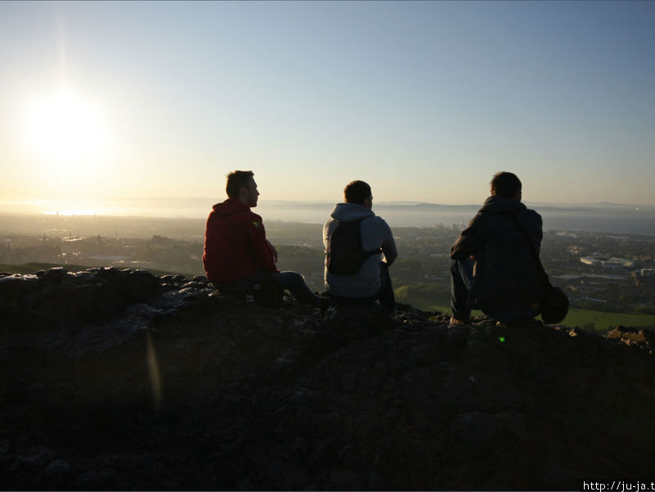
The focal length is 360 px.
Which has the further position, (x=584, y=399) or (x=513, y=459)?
(x=584, y=399)

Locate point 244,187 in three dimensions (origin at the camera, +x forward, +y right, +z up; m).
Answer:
(5.98, -1.37, 0.96)

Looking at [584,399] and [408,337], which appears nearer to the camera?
[584,399]

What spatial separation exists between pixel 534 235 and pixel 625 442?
238 cm

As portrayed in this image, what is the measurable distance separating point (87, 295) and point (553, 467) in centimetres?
608

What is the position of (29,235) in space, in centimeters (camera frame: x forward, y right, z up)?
(5886, -4726, 169)

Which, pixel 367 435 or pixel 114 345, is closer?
pixel 367 435

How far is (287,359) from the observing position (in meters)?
4.97

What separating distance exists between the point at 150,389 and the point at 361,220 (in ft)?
11.7

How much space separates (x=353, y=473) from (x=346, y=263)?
2871mm

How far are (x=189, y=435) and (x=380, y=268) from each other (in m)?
3.46

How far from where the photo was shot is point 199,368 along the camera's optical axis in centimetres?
480

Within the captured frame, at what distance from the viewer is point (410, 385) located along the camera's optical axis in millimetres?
4154

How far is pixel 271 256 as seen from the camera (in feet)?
19.8

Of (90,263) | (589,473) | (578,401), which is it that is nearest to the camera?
(589,473)

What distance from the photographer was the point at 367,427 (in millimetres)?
3652

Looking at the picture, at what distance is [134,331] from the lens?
16.8 feet

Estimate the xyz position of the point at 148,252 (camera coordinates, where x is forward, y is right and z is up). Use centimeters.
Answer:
(3751, -1834, -68)

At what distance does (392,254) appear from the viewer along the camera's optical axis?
5730 millimetres

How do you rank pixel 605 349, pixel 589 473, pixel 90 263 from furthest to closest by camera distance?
pixel 90 263 > pixel 605 349 > pixel 589 473

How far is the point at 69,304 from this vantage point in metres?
5.29

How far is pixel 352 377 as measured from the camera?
14.6ft

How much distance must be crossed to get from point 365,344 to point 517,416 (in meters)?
2.09
